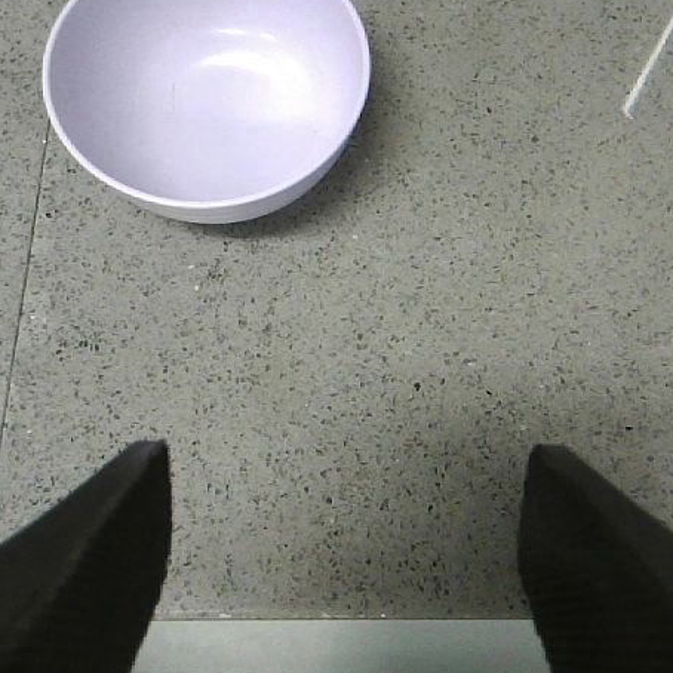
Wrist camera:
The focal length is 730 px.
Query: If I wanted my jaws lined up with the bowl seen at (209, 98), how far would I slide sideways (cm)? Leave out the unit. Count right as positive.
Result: -6
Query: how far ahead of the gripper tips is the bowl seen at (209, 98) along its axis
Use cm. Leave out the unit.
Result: 26
